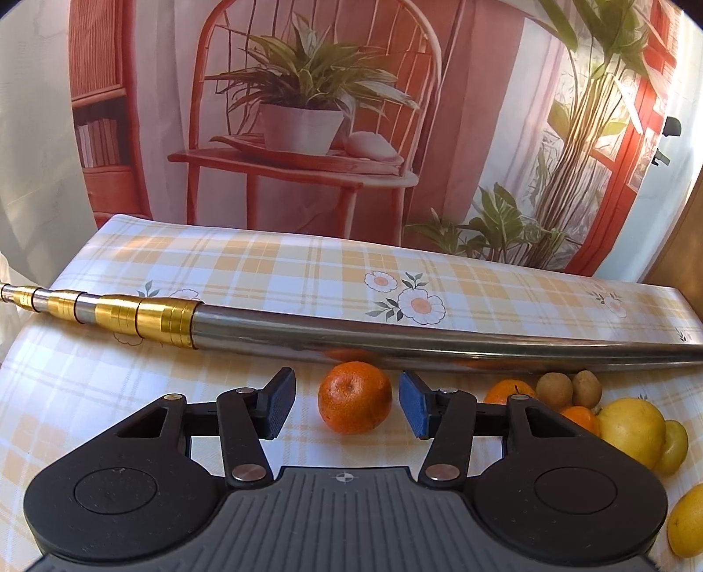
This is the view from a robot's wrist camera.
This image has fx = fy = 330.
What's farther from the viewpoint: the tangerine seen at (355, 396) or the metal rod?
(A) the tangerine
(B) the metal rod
B
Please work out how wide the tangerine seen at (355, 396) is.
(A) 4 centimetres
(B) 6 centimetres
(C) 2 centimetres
A
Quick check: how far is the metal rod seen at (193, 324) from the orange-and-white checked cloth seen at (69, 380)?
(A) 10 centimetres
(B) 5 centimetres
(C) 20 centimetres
A
